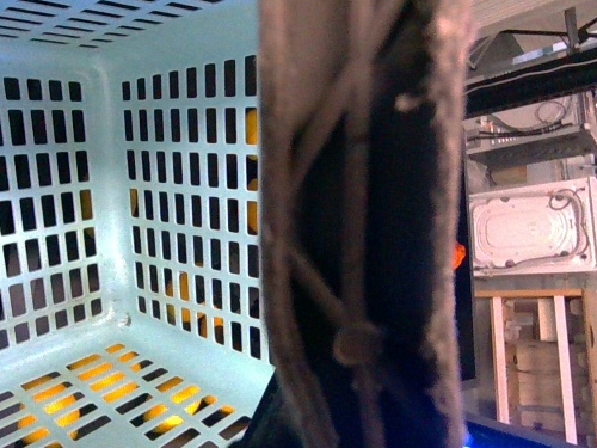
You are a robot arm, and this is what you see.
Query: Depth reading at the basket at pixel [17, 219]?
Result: 29.4 centimetres
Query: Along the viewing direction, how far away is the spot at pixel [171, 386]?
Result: 29.9 centimetres
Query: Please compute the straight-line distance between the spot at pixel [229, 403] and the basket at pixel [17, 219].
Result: 17.7 centimetres
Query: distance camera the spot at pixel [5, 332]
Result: 30.1 centimetres
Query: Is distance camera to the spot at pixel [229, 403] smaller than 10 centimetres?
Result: nope
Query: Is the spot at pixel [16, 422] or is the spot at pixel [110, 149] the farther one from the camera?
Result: the spot at pixel [110, 149]
